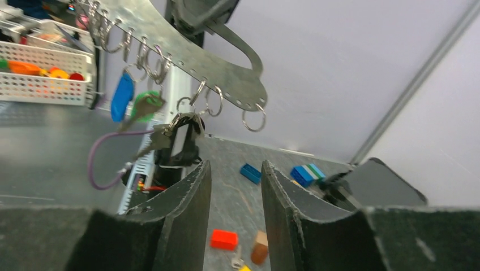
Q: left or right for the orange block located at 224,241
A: Left.
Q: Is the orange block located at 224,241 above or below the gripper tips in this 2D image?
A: Below.
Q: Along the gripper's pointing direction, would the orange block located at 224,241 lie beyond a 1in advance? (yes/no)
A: Yes.
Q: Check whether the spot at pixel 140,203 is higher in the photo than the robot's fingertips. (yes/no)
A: No.
